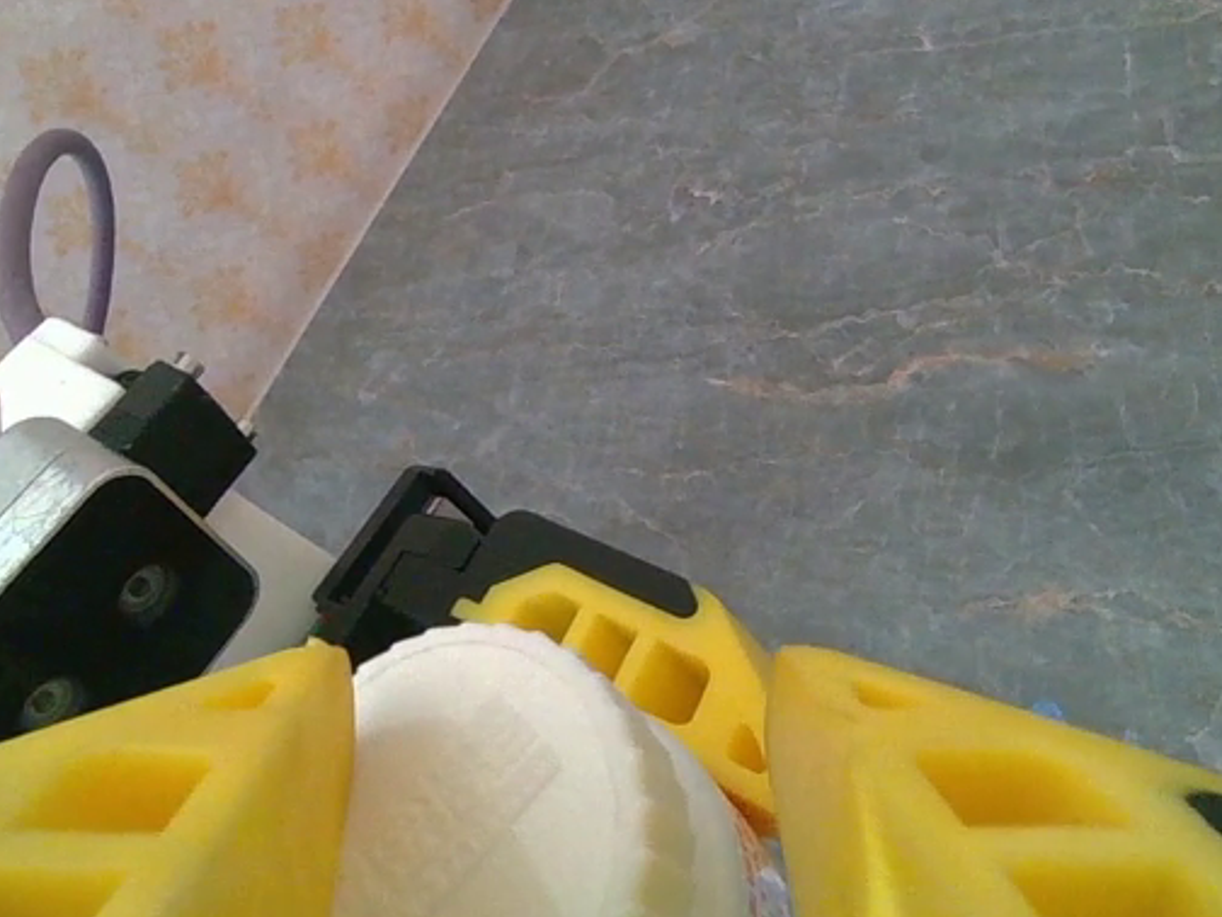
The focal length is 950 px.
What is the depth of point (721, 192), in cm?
54.0
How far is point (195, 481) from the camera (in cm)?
14.8
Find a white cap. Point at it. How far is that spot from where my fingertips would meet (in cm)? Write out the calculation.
Where the fingertips would meet: pixel (561, 690), depth: about 9.3 cm
White cap: pixel (524, 796), depth: about 8.4 cm
Ahead = object depth - fingertip depth = 8.4 - 9.3 = -0.9 cm
Right of the fingertips: about -0.3 cm
Down from the fingertips: about 0.6 cm
Distance = sqrt(ahead^2 + right^2 + down^2) = sqrt((-0.9)^2 + (-0.3)^2 + 0.6^2) = 1.1 cm
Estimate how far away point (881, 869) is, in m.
0.064
